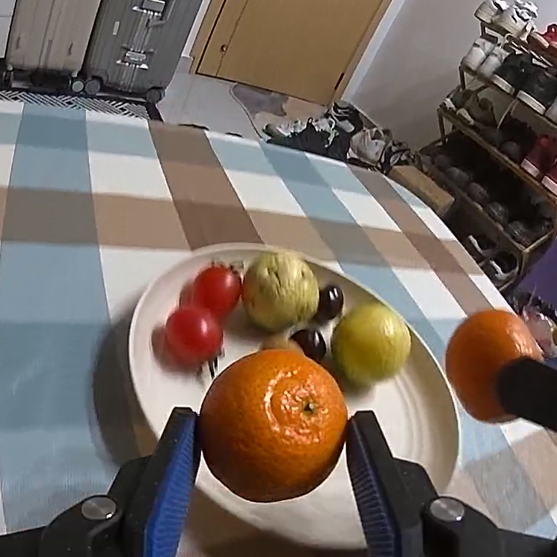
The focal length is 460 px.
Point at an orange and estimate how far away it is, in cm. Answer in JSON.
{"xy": [274, 412], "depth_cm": 12.1}
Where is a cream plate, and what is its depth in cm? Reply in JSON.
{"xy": [416, 408], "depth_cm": 32.1}
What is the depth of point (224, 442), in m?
0.118
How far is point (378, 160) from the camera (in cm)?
223.9
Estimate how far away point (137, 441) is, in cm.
22.8
